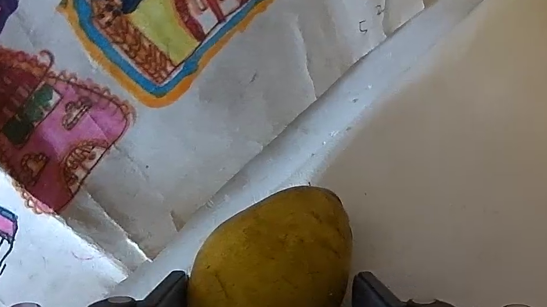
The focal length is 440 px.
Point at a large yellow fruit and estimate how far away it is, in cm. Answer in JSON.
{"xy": [267, 282], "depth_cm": 11.9}
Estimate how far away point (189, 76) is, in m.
0.15
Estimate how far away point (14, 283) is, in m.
0.15
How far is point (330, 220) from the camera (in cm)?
13.6
